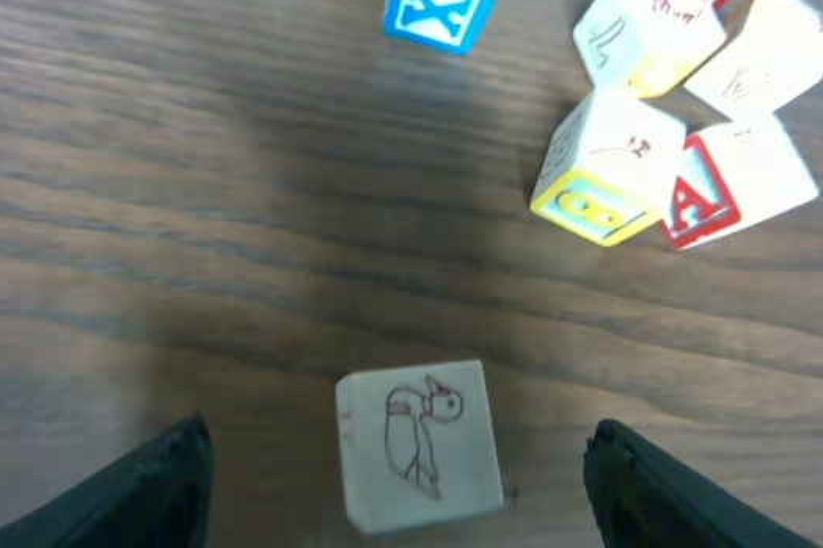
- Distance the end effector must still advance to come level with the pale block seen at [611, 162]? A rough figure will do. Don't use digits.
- Sixty-seven millimetres.
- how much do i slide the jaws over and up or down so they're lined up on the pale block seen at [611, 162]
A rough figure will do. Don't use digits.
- Right by fifty-eight millimetres; up by thirty-six millimetres.
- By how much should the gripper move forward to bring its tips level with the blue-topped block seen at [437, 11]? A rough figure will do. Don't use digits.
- One hundred nine millimetres.
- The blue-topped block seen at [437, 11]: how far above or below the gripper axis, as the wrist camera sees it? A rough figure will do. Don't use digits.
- Up by seventy-four millimetres.
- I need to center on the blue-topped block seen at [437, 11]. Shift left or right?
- Right.
